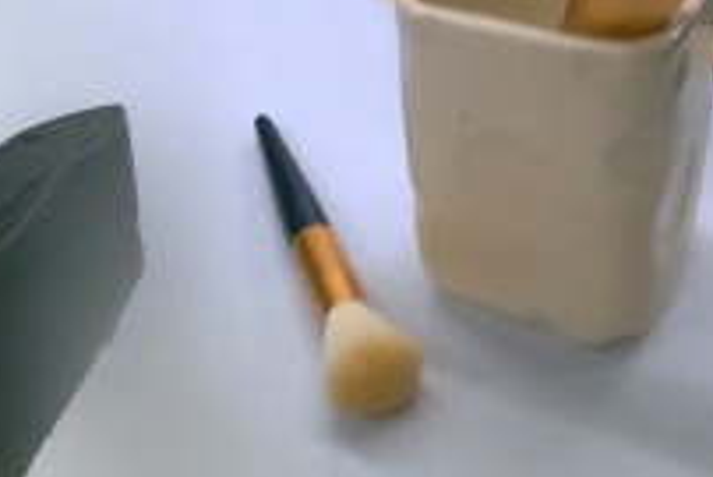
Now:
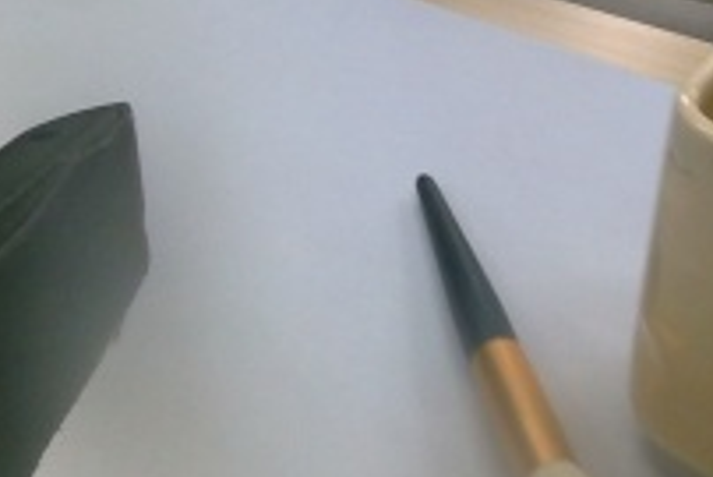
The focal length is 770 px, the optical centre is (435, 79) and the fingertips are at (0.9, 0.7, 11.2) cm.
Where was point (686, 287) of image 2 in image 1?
[425, 142]
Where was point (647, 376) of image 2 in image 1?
[424, 232]
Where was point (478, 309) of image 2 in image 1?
[298, 208]
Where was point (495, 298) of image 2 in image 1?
[314, 199]
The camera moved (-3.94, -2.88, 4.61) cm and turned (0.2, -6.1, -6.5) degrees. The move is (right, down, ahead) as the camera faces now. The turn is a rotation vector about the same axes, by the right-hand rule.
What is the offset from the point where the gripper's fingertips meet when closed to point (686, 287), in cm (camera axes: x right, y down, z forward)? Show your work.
Match in image 1: (425, 142)
Lens distortion: small
Corrected for the turn = (425, 142) rotated by (-0.2, 6.1, 6.5) degrees = (500, 148)
Parallax in x = 500 - 686 = -186 px
Pixels from centre = 500 - 435 = 65 px
Depth = (focal length * move right - pixels from centre * move ahead) / parallax = (770 * (-3.94) - 65 * 4.61) / (-186) = (-3033.8 - 299.65) / (-186) = -3333.45 / (-186) = 17.9 cm
Right of the camera = (x - centre x) * depth / focal length = (686 - 435) * 17.9 / 770 = 5.8 cm
Down from the camera = (y - centre y) * depth / focal length = (287 - 79) * 17.9 / 770 = 4.8 cm
Offset = (right, down, depth) - fingertips = (5.8, 4.8, 17.9) - (0.9, 0.7, 11.2) = (4.9, 4.1, 6.7) cm
Between the fingers? no
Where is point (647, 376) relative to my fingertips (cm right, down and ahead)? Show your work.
Match in image 1: (424, 232)
Lens distortion: small
Corrected for the turn = (424, 232) rotated by (-0.2, 6.1, 6.5) degrees = (489, 238)
Parallax in x = 489 - 647 = -158 px
Pixels from centre = 489 - 435 = 54 px
Depth = (focal length * move right - pixels from centre * move ahead) / parallax = (770 * (-3.94) - 54 * 4.61) / (-158) = (-3033.8 - 248.94) / (-158) = -3282.74 / (-158) = 20.8 cm
Right of the camera = (x - centre x) * depth / focal length = (647 - 435) * 20.8 / 770 = 5.7 cm
Down from the camera = (y - centre y) * depth / focal length = (376 - 79) * 20.8 / 770 = 8.0 cm
Offset = (right, down, depth) - fingertips = (5.7, 8.0, 20.8) - (0.9, 0.7, 11.2) = (4.8, 7.3, 9.6) cm
Between the fingers? no
